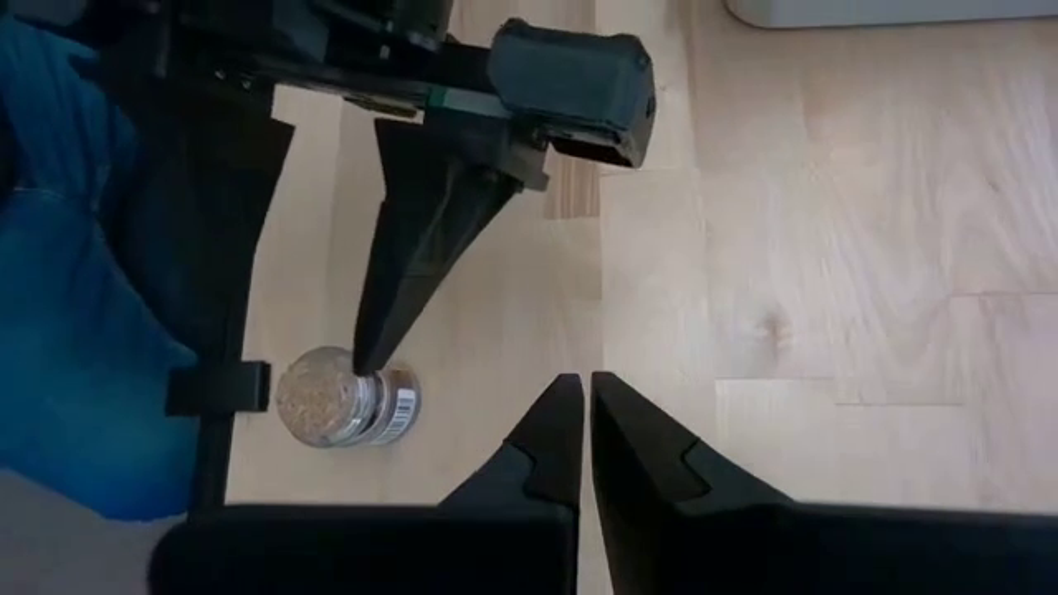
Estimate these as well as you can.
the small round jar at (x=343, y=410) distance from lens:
8 inches
